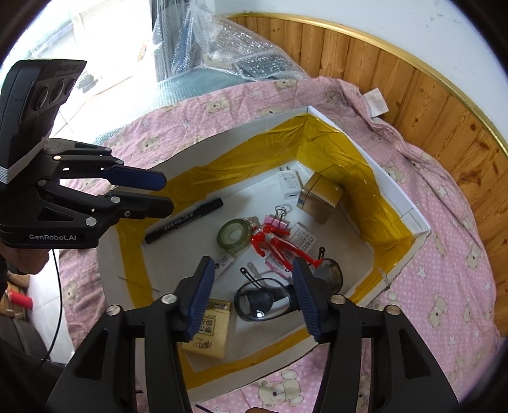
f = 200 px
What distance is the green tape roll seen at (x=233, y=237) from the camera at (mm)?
About 271 mm.
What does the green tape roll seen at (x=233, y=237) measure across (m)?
About 0.049 m.
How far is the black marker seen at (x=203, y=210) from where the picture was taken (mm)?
About 286 mm.
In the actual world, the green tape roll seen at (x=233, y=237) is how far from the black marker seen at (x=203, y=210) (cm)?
About 6.2 cm.
